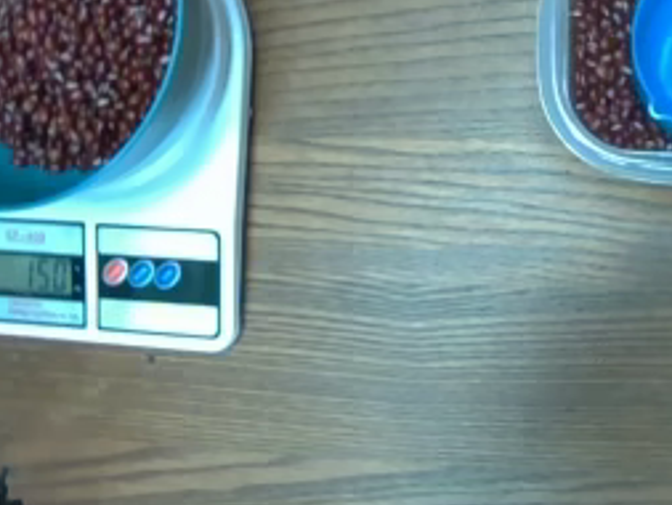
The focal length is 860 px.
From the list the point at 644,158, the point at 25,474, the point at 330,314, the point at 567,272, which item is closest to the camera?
the point at 644,158

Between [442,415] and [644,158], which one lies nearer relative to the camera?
[644,158]

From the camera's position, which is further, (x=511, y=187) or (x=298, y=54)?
(x=298, y=54)

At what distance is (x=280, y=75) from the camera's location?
0.45 metres

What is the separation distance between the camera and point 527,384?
1.381 feet

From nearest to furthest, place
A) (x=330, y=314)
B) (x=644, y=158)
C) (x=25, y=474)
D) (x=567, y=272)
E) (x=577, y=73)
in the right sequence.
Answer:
(x=644, y=158)
(x=577, y=73)
(x=567, y=272)
(x=330, y=314)
(x=25, y=474)

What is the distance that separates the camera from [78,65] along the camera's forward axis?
0.41m

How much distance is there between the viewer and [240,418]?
0.46 m

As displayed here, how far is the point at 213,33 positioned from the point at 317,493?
0.772 feet

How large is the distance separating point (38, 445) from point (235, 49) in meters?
0.24

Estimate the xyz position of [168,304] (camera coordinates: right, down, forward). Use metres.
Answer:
(-0.083, 0.026, 0.450)

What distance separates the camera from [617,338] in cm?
40.9

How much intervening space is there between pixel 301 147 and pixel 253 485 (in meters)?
0.18

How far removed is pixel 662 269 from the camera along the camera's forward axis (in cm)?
40.3

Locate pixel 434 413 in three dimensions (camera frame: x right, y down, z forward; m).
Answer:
(0.051, 0.080, 0.433)

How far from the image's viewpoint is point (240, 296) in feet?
1.50

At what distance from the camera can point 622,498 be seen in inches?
16.14

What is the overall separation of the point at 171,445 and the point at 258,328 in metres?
0.08

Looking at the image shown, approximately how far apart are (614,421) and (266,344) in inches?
7.07

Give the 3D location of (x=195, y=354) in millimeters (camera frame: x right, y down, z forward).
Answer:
(-72, 53, 465)

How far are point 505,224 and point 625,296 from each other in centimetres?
6.8

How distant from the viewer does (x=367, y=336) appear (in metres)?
0.44
